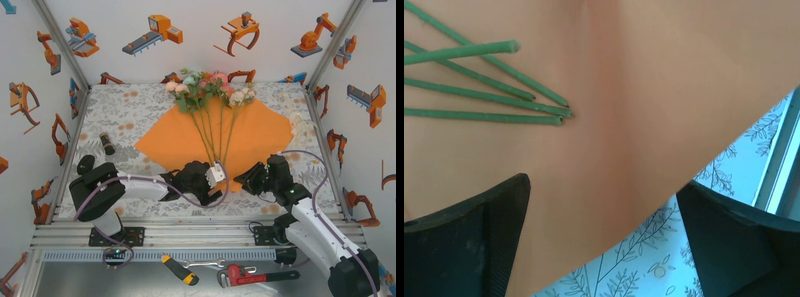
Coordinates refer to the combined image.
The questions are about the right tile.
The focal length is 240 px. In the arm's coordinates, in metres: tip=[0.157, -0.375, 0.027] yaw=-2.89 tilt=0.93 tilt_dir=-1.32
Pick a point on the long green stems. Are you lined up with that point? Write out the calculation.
Long green stems: at (485, 95)
Spot straight below the gripper: (602, 178)
Offset right in the picture ≈ -0.078 m
Offset up in the picture ≈ 0.055 m
Picture right, in the arm's axes = (cos(yaw), sin(yaw)) = (cos(-2.89), sin(-2.89)) = (-0.969, -0.249)
Picture up, in the arm's axes = (-sin(yaw), cos(yaw)) = (0.249, -0.969)
Move = offset right * picture right + offset up * picture up = -0.078 * (-0.969, -0.249) + 0.055 * (0.249, -0.969) = (0.089, -0.034) m
Target = tip + move = (0.157, -0.375) + (0.089, -0.034) = (0.246, -0.409) m
Length of the move = sqrt(0.089^2 + (-0.034)^2) = 0.095 m
Lined up (within 0.02 m)? 0.095 >= 0.02, so no
